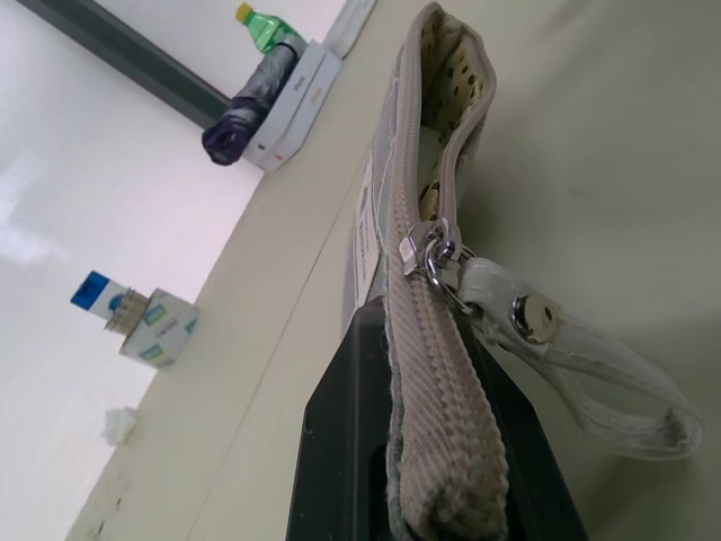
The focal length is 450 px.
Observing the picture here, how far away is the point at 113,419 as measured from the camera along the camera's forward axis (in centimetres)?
54.6

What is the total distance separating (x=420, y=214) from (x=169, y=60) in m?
0.957

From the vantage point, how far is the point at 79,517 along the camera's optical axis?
565 mm

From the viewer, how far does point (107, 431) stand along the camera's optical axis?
0.536 metres

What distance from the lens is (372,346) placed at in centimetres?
7.0

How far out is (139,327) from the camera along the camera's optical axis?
52.4cm

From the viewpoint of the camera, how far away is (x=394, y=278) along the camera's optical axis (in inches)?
2.87

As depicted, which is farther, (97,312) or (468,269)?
(97,312)

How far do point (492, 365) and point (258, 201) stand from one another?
576 mm

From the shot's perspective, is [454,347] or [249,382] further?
[249,382]

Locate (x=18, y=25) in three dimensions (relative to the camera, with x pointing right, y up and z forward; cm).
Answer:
(-61.6, 45.4, 80.7)

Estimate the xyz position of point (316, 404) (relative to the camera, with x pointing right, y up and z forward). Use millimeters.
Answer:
(-6, -19, 67)

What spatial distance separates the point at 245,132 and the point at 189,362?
0.291m

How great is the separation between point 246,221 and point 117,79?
52.6 cm

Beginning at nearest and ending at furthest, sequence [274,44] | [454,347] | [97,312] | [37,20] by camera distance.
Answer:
[454,347], [97,312], [274,44], [37,20]

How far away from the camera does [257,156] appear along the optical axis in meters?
0.589

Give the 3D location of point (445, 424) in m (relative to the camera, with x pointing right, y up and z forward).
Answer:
(0.011, -0.019, 0.056)

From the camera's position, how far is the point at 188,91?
888mm

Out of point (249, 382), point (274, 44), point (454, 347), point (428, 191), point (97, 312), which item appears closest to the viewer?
point (454, 347)

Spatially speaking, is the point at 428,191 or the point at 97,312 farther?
the point at 97,312

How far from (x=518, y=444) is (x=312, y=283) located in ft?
0.824

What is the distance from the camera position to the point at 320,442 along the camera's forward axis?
61mm

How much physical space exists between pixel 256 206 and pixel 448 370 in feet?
1.897
